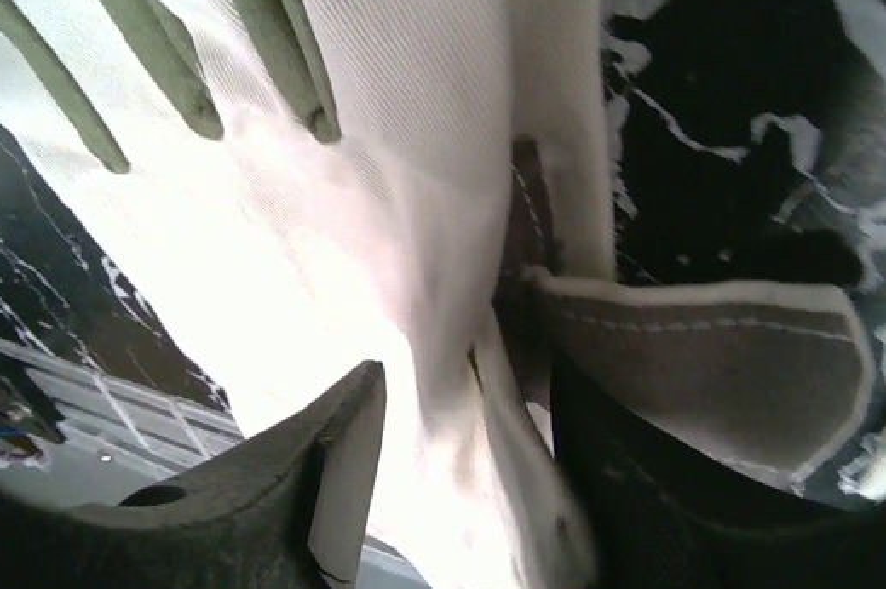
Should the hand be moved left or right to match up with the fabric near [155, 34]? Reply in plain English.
To reach the fabric near [155, 34], the hand has to go left.
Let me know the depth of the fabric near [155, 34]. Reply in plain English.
The range from the camera to the fabric near [155, 34] is 121 mm.
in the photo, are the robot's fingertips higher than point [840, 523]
Yes.
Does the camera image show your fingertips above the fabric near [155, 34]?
No.
